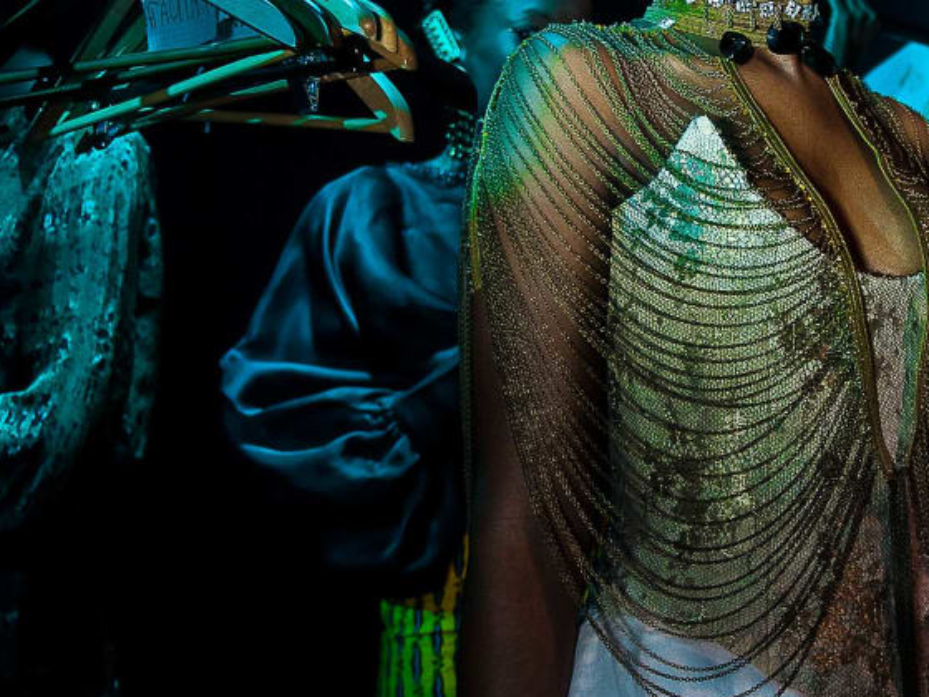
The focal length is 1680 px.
[request] So which is further, pixel (690, 213) or the dark blue satin garment @ (360, 374)?
[reply] The dark blue satin garment @ (360, 374).
[request] So which is further, pixel (168, 35) or pixel (772, 661)?
[reply] Pixel (168, 35).
[request] What depth would a depth sensor at the camera report for the gold chain mesh cape @ (722, 375)? Spell it out.
[reply] Forty-six inches.
[request] Give the depth of the black cord tassel @ (906, 681) relative to the camera. Spell it out.
[reply] Forty-eight inches.
[request] depth from camera for pixel (530, 190)
Spell it out.
[reply] Forty-four inches.
